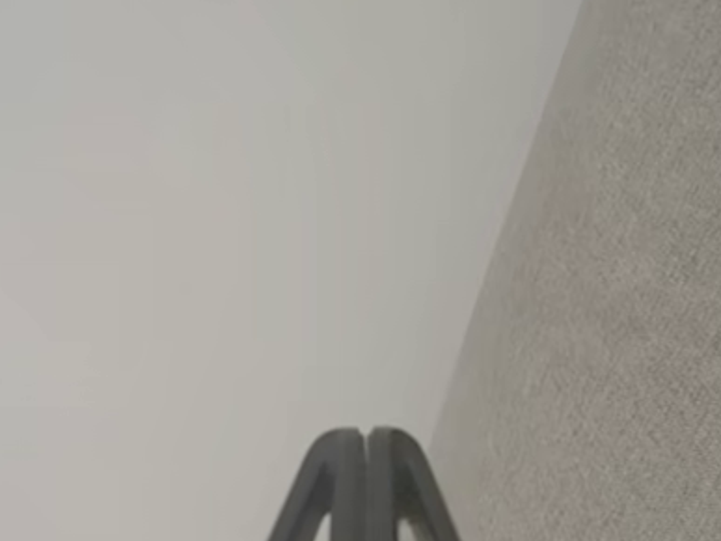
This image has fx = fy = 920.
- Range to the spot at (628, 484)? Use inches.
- 10.0in
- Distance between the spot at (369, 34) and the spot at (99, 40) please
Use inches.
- 6.2in
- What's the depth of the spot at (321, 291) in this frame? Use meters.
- 0.631m
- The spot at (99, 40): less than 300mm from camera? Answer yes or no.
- No
